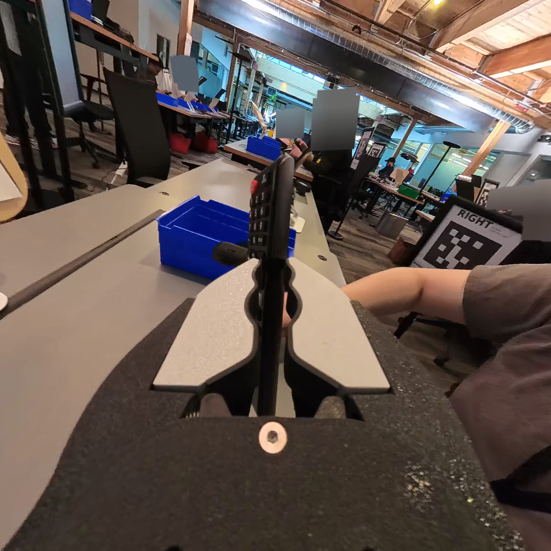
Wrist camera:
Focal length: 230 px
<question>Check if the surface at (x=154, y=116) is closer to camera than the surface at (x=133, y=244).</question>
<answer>no</answer>
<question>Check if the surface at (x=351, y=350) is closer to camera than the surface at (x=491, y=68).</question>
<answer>yes</answer>
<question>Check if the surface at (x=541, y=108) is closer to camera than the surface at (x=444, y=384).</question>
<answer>no</answer>
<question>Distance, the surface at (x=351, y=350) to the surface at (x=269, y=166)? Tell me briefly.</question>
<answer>That's roughly 0.1 m.</answer>
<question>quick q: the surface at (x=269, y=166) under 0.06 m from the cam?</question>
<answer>no</answer>
